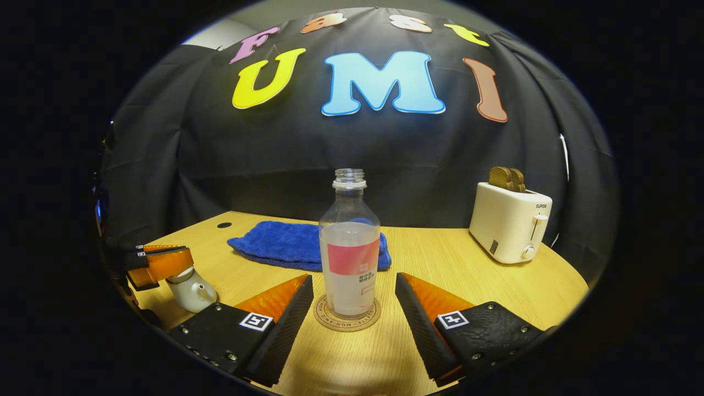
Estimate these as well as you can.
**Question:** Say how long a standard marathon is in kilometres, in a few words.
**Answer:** About 42.2 kilometres

**Question:** Is it the case that the spot at <451, 264> is closer to the camera than the coaster at <346, 320>?
**Answer:** No

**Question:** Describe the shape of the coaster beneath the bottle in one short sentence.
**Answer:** The coaster is round and flat.

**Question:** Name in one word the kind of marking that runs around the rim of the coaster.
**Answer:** Lettering

**Question:** Camera distance of pixel <378, 144> in centimeters? Reply in plain English.
**Answer:** The depth of pixel <378, 144> is 45.5 centimeters.

**Question:** Where along the depth axis is pixel <281, 112>, counting from the camera in centimeters? Reply in plain English.
**Answer:** The camera sees pixel <281, 112> at a depth of 47.5 centimeters.

**Question:** How far from the camera would you say the blue towel at <275, 245> is in centimeters? Reply in plain English.
**Answer:** Measured from the camera, the blue towel at <275, 245> is 32.8 centimeters away.

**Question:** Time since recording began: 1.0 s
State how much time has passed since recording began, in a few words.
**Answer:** 1.0 s

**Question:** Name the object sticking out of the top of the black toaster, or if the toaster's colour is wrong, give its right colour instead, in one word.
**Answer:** White

